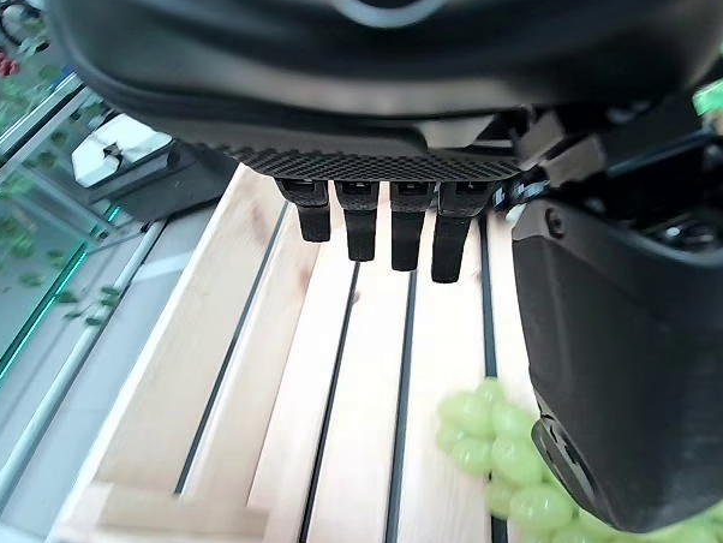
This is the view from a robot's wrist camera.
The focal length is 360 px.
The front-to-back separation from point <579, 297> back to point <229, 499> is 212 mm.
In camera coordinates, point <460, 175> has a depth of 87 mm.
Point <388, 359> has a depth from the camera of 319 mm.
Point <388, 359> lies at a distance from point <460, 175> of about 253 mm.
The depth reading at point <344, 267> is 411 mm.
